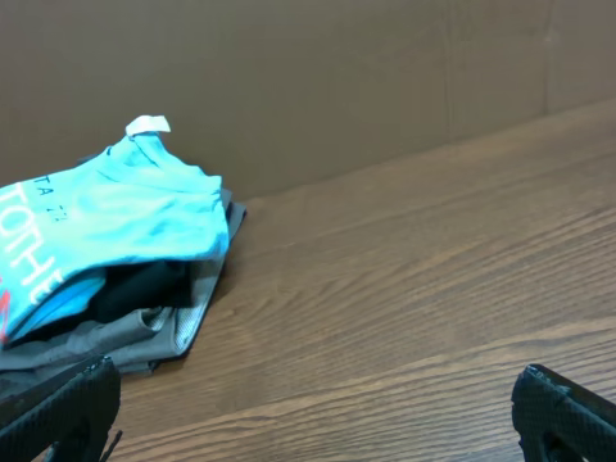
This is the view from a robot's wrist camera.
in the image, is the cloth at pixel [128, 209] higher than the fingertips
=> yes
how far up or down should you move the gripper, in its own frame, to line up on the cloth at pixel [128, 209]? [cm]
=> down by 7.9 centimetres
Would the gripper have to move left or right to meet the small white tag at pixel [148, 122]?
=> left
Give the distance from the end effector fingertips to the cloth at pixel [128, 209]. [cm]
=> around 34.6 centimetres
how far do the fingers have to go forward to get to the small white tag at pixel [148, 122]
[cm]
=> around 39.4 centimetres
